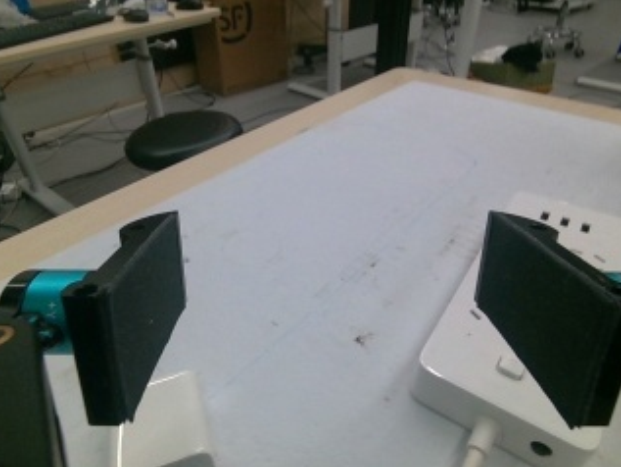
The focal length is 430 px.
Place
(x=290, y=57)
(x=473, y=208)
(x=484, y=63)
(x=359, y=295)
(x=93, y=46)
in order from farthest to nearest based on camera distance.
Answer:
(x=290, y=57), (x=484, y=63), (x=93, y=46), (x=473, y=208), (x=359, y=295)

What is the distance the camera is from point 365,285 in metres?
0.320

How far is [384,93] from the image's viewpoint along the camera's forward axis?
70.2 cm

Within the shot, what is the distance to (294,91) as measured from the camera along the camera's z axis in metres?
2.691

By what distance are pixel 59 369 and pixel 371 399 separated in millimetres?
193

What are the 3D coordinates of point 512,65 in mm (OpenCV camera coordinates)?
(975, -812, 2085)

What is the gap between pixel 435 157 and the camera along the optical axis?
1.579 feet

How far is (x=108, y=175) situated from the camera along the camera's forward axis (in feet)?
6.012

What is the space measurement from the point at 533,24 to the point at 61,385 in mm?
4182

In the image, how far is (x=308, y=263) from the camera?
33.9cm

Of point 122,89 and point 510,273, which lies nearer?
point 510,273

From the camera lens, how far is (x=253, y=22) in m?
2.539

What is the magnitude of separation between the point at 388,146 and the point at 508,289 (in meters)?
0.431

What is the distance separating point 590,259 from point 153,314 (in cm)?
30.8

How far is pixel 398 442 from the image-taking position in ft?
0.740

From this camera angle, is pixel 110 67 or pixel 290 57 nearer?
pixel 110 67

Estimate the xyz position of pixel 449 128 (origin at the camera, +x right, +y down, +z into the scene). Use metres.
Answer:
(0.176, -0.133, 0.545)

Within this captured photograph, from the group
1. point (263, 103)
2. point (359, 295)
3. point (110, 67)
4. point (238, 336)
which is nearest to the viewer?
point (238, 336)

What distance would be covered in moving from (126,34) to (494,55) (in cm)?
181.4

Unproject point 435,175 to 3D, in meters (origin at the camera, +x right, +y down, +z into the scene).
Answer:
(0.130, -0.060, 0.449)

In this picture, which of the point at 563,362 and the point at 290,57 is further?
the point at 290,57

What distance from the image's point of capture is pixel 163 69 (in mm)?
2500

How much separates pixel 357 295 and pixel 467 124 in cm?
35.0
